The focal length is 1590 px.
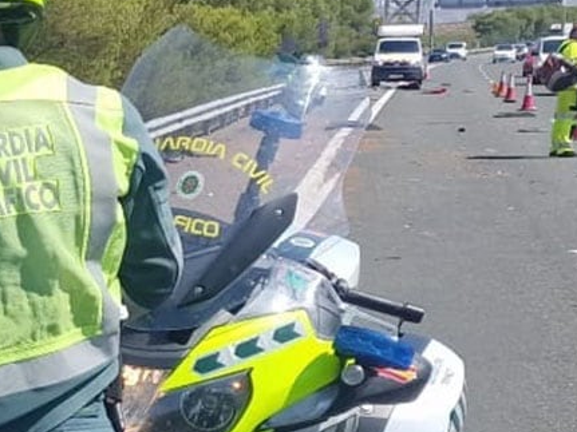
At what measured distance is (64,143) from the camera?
8.56ft

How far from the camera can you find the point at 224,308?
12.0 ft

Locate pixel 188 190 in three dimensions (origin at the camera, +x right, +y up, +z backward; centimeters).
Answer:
(-25, 6, -390)

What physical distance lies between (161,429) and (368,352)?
48 centimetres

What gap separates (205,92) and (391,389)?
109 cm

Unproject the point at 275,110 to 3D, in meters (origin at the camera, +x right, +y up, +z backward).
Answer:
(-0.04, 0.28, -4.18)

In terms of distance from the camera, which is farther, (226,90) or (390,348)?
(226,90)

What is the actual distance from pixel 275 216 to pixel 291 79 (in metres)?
0.84

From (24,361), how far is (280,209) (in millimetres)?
1220

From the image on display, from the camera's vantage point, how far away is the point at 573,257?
1234 centimetres

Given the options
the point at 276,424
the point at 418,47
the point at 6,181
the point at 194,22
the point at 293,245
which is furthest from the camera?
the point at 418,47

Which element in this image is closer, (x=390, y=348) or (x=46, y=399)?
(x=46, y=399)

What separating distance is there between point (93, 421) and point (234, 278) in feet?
3.40

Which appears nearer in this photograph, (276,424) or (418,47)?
(276,424)

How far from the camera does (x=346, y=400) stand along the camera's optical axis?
3.50 meters

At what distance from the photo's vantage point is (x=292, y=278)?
150 inches

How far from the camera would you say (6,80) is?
2.62 metres

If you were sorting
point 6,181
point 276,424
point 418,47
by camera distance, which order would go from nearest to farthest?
point 6,181, point 276,424, point 418,47

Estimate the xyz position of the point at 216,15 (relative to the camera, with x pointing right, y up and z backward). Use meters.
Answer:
(-1.53, 4.26, -33.66)

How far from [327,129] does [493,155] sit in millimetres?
18774

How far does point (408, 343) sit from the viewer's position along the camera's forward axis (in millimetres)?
3962

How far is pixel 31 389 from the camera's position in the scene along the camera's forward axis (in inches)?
100

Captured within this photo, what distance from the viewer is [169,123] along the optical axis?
13.1 ft
